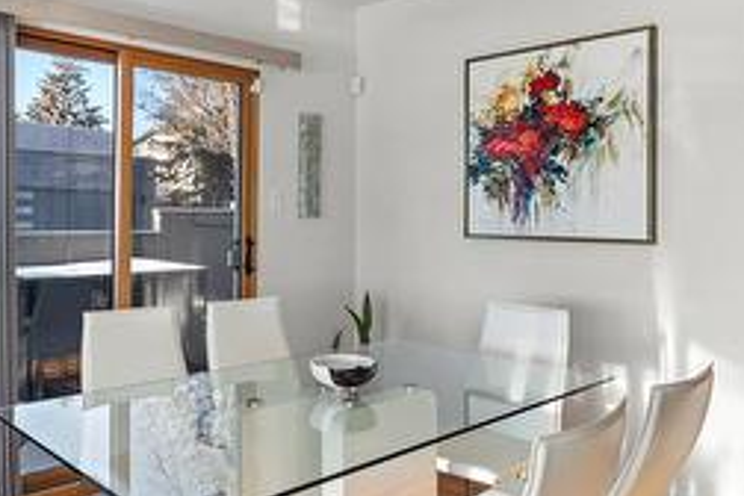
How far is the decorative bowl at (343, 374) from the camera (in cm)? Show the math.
Endpoints: (309, 369), (378, 369)
Real span ≈ 22.0 cm
Apparent span = 378 − 309 = 69 px
Focal length ≈ 700 px
Distance from the camera = focal length × real span / apparent span = 700 × 22.0 / 69 = 223.2 cm
